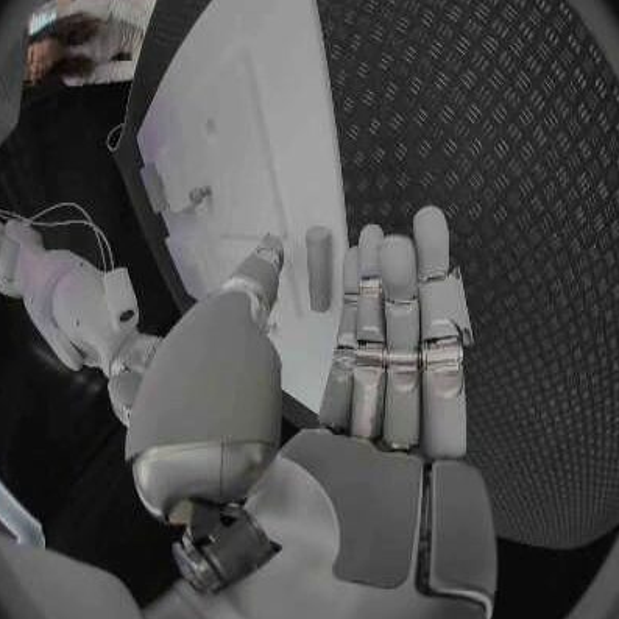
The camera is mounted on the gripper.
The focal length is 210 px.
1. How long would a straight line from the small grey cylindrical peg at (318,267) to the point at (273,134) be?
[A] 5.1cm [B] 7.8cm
[B]
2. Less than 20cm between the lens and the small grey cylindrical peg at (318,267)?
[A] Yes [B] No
[A]
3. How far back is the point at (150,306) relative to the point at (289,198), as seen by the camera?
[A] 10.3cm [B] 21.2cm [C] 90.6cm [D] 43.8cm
[C]
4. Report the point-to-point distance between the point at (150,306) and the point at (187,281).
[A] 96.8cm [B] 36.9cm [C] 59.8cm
[A]
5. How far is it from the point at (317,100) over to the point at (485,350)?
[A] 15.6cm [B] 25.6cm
[A]
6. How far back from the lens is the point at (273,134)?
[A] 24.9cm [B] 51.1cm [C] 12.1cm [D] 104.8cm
[C]
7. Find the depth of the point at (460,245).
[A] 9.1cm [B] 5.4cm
[A]
